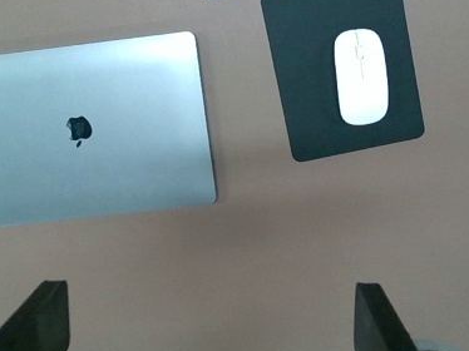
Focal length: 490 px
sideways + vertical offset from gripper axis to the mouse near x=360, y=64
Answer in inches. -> right: 5.7 in, then up: 3.2 in
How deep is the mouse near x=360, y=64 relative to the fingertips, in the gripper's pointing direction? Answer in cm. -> about 41.0 cm
